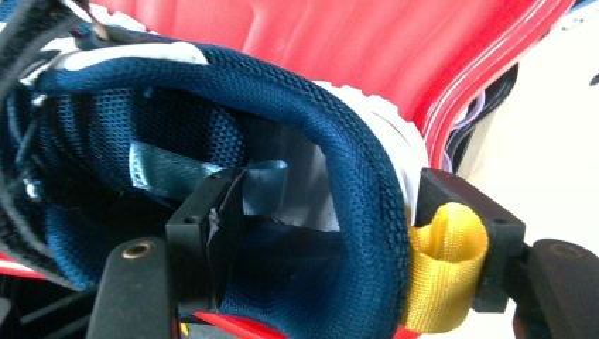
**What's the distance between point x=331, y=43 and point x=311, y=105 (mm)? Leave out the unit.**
95

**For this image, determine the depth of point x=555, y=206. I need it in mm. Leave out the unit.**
378

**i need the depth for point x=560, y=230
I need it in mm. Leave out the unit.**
377

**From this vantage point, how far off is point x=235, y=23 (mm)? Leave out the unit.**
150

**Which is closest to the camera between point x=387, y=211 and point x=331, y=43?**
point x=387, y=211

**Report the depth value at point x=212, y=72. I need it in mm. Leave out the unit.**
78

